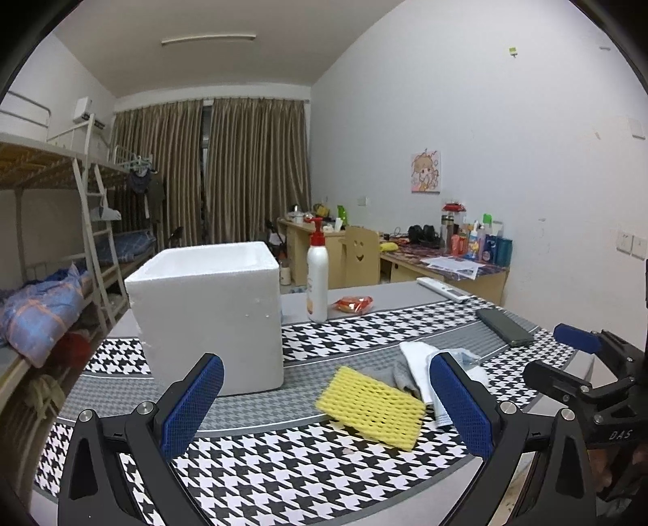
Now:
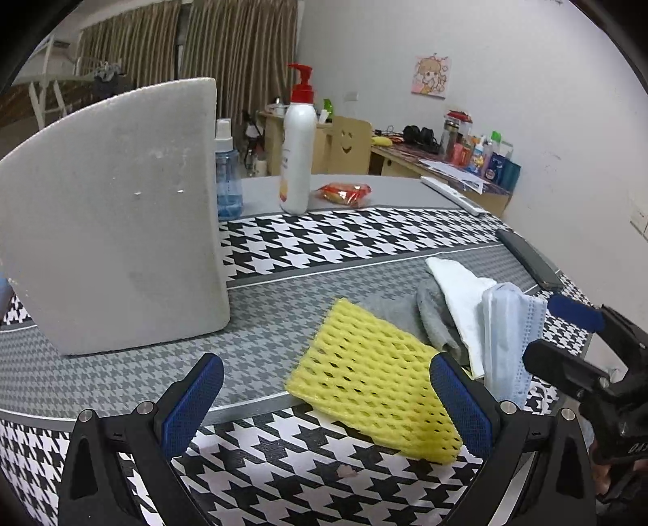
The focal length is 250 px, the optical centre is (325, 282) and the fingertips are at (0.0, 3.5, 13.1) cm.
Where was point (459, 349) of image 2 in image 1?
[415, 389]
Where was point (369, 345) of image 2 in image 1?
[358, 387]
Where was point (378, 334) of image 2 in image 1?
[363, 382]
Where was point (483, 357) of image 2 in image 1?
[430, 393]
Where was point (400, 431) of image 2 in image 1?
[378, 429]
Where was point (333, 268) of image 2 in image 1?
[344, 355]
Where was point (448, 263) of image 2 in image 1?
[414, 344]
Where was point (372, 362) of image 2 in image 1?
[360, 395]
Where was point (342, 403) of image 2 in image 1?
[344, 412]
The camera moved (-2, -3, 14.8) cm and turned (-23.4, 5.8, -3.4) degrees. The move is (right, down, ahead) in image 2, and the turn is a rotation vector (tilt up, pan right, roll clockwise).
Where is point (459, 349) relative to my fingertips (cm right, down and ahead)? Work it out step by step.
In image 1: (415, 389)
Lens distortion: significant, but it mostly cancels in the depth
Without the rotation = (415, 389) rotated by (23.4, -5.8, 3.4) degrees = (378, 283)
Parallax in x = 378 - 459 = -81 px
Pixels from centre = 378 - 325 = 53 px
Depth = (focal length * move right - pixels from centre * move ahead) / parallax = (250 * (-2) - 53 * 14.8) / (-81) = (-500 - 784.4) / (-81) = -1284.4 / (-81) = 15.9 cm
Right of the camera: about 9.8 cm
Down from the camera: about 4.9 cm
From the fingertips = (right, down, depth) - fingertips = (9.8, 4.9, 15.9) - (0.0, 3.5, 13.1) = (9.8, 1.4, 2.8) cm
If I closed now, would that point be between the fingertips? no
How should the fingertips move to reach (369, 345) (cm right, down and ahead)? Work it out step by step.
In image 1: (358, 387)
Lens distortion: too large to triangulate
Depth: about 14.1 cm
Right of the camera: about 2.6 cm
Down from the camera: about 3.7 cm
From the fingertips = (right, down, depth) - fingertips = (2.6, 3.7, 14.1) - (0.0, 3.5, 13.1) = (2.6, 0.2, 1.0) cm
If I closed now, would that point be between the fingertips? maybe
